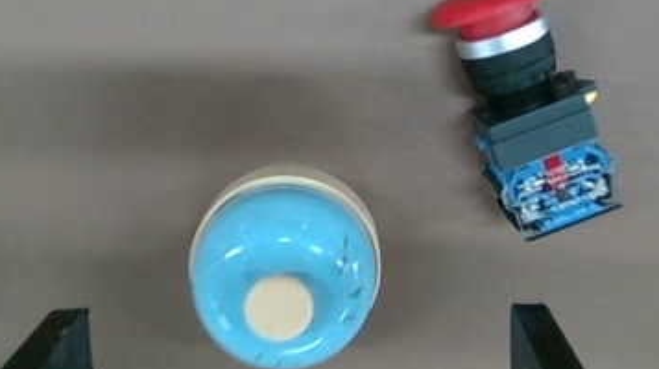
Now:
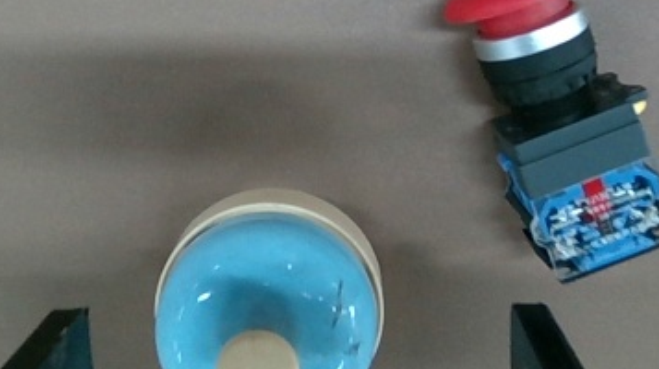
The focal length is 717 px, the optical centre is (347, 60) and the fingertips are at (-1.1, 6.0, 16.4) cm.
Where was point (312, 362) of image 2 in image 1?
[323, 303]
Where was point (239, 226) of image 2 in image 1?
[261, 193]
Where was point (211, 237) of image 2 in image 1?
[238, 203]
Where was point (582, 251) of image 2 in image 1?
[543, 215]
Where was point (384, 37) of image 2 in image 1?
[382, 39]
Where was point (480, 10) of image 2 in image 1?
[461, 17]
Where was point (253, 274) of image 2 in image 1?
[274, 232]
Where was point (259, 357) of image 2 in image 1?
[280, 297]
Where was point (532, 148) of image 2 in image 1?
[502, 130]
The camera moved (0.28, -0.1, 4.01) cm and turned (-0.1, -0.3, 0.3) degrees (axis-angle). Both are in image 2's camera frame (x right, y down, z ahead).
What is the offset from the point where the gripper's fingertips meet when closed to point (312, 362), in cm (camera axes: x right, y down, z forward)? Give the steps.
In image 1: (323, 303)
Lens distortion: small
Corrected for the turn = (323, 303) rotated by (0.1, 0.3, -0.3) degrees = (328, 302)
Parallax in y = 302 - 362 = -60 px
Pixels from centre = 302 - 60 = 242 px
Depth = (focal length × move down - pixels from centre × move ahead) / parallax = (717 × (-0.1) - 242 × 4.01) / (-60) = (-71.7 - 970.42) / (-60) = -1042.12 / (-60) = 17.4 cm
Right of the camera = (x - centre x) × depth / focal length = (312 - 347) × 17.4 / 717 = -0.8 cm
Down from the camera = (y - centre y) × depth / focal length = (362 - 60) × 17.4 / 717 = 7.3 cm
From the fingertips = (right, down, depth) - fingertips = (-0.8, 7.3, 17.4) - (-1.1, 6.0, 16.4) = (0.3, 1.3, 1.0) cm
Between the fingers? maybe
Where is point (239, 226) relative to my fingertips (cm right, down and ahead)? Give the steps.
In image 1: (261, 193)
Lens distortion: small
Corrected for the turn = (261, 193) rotated by (0.1, 0.3, -0.3) degrees = (266, 192)
Parallax in y = 192 - 226 = -34 px
Pixels from centre = 192 - 60 = 132 px
Depth = (focal length × move down - pixels from centre × move ahead) / parallax = (717 × (-0.1) - 132 × 4.01) / (-34) = (-71.7 - 529.32) / (-34) = -601.02 / (-34) = 17.7 cm
Right of the camera = (x - centre x) × depth / focal length = (239 - 347) × 17.7 / 717 = -2.7 cm
Down from the camera = (y - centre y) × depth / focal length = (226 - 60) × 17.7 / 717 = 4.1 cm
From the fingertips = (right, down, depth) - fingertips = (-2.7, 4.1, 17.7) - (-1.1, 6.0, 16.4) = (-1.6, -1.9, 1.3) cm
Between the fingers? no
